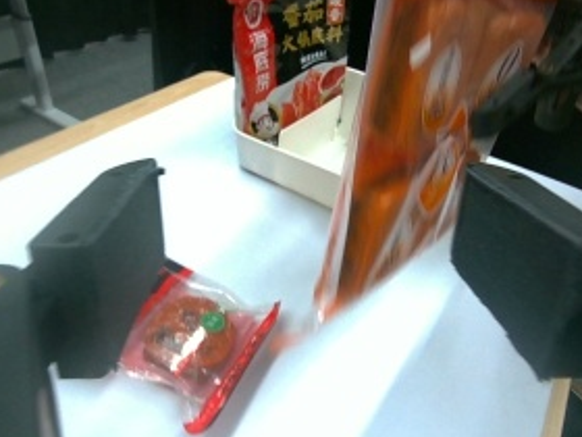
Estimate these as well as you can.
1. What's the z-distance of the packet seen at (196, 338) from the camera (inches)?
It's about 11.9 in away.
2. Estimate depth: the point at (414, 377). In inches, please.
The point at (414, 377) sits about 12.7 in away.
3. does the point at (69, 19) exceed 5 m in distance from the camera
No
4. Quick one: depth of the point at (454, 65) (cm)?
18.5 cm from the camera.
